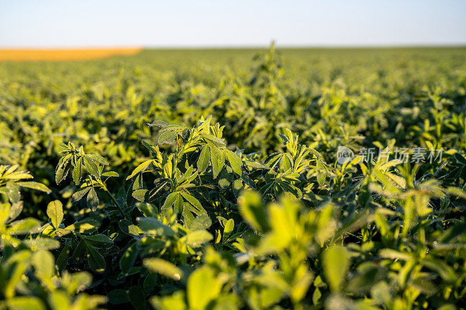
How far off is the tall plant sprig at 185,163 from whoever took this picture in cm? Digits only. 32.2
How far off is the plant stem at 113,200 from whoever took this picture in cm? Digits only. 34.1
How far off is the point at 171,173 from whoever took this picture in cm? Digits only. 30.1
How far off is the green leaf at 335,266 from whoever took this picture in cm? Digits only. 18.1
How far off is the point at 290,214 from whoever took this picture in cm? Digits only. 17.4
How far off is the point at 292,158 from whoever took this picture in cm? Digits only. 32.3
Quick one: depth of the point at 257,214 in cm? Digits only. 18.3
